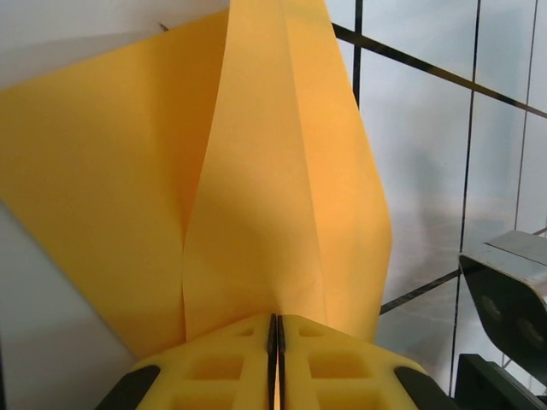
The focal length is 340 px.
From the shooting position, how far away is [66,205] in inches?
2.46

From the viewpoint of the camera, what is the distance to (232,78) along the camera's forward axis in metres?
0.080

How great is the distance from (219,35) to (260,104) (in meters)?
0.018

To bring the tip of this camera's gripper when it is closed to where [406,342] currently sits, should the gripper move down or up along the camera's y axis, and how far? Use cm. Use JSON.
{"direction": "down", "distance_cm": 2.8}

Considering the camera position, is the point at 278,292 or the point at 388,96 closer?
the point at 278,292

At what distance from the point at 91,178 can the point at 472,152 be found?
0.188m

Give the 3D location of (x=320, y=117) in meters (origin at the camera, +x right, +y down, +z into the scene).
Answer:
(0.015, -0.027, 0.103)

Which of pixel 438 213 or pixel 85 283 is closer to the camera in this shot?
pixel 85 283

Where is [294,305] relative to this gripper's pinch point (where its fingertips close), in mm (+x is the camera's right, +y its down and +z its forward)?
(5, -6, 4)

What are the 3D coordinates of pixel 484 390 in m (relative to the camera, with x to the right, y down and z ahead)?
(0.089, 0.077, 0.140)

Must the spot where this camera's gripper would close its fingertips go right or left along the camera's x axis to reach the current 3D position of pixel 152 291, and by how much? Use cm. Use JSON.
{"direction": "left", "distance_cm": 2.8}

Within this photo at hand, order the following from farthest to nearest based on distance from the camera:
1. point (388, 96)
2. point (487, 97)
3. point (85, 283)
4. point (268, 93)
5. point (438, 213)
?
1. point (487, 97)
2. point (438, 213)
3. point (388, 96)
4. point (268, 93)
5. point (85, 283)

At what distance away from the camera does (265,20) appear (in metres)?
0.084

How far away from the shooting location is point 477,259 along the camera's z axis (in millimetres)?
116

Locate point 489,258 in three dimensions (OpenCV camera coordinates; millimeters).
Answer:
(74, 17, 114)

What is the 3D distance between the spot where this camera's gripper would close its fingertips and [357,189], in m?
0.055

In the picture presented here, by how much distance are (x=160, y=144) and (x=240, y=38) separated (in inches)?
1.27

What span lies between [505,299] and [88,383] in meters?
0.119

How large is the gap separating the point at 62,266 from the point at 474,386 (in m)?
0.166

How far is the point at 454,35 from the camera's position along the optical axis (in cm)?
15.6

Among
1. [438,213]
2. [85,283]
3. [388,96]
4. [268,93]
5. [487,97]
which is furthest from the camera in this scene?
[487,97]

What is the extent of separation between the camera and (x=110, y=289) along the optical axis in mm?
69

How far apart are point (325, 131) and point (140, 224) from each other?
0.061m

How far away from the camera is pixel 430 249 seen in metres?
0.162

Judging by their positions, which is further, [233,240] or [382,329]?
[382,329]

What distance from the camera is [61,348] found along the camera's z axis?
6.4 cm

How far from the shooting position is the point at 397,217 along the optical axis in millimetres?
139
